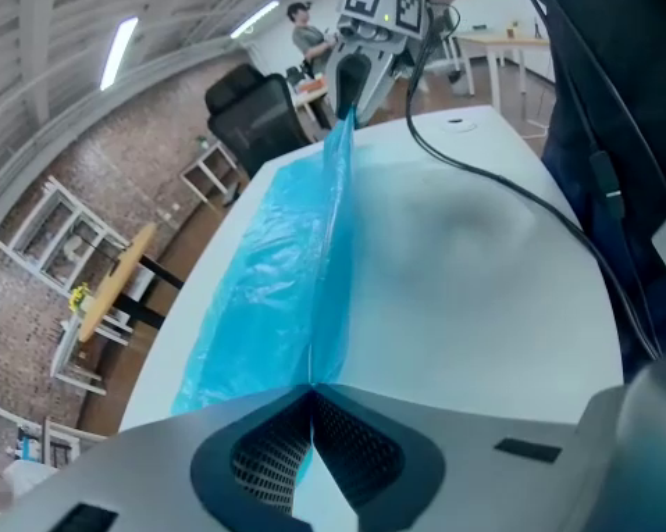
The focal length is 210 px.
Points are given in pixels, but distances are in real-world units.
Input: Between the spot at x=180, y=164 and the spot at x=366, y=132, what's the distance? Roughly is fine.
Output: Around 414 centimetres, point to point.
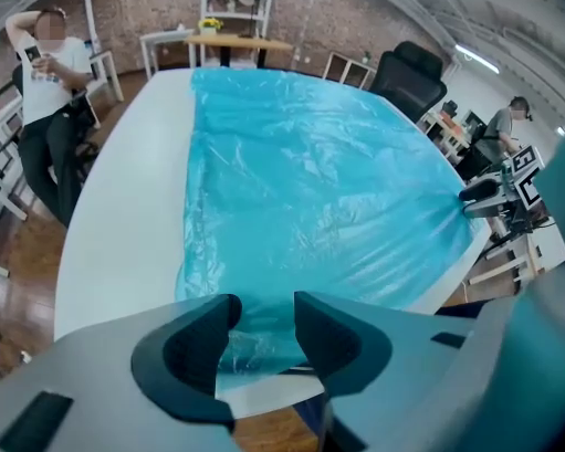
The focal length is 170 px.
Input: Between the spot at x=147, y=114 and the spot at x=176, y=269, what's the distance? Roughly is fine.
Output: Around 25 centimetres, point to point.
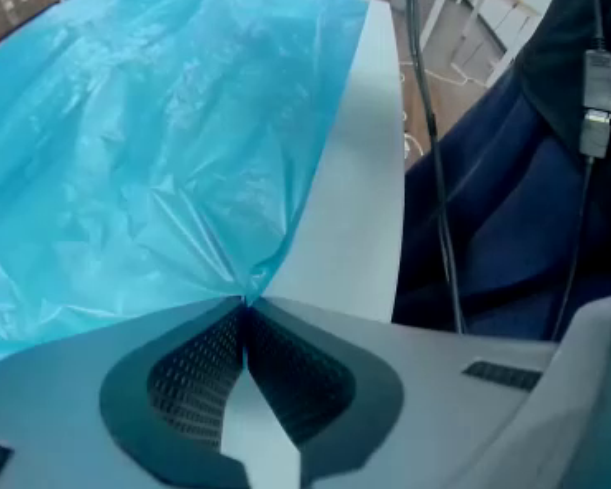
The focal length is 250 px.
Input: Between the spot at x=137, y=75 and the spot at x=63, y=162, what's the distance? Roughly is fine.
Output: Around 10 centimetres, point to point.
